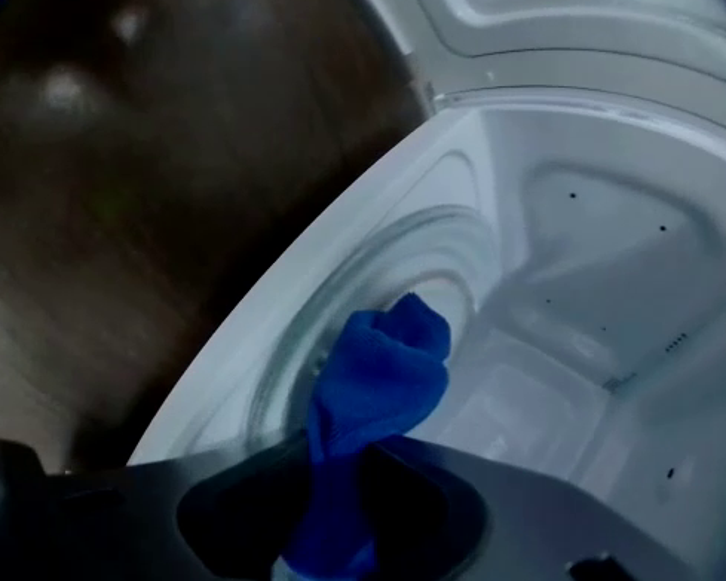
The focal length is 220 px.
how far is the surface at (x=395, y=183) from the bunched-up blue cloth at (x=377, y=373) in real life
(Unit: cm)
8.2 centimeters
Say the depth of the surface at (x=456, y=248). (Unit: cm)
14.1 centimeters
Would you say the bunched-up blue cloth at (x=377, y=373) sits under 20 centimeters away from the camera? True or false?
true
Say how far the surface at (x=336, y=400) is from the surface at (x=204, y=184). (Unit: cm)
11.1 centimeters
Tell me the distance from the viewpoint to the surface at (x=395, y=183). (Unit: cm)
9.4 centimeters
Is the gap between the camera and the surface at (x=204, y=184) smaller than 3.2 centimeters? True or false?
false
